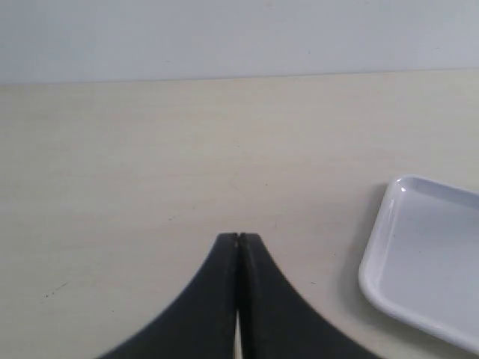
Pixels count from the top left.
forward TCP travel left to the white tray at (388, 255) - 185 millimeters
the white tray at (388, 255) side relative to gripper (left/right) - right
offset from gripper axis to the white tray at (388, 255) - 135 millimeters right; 125 millimeters down
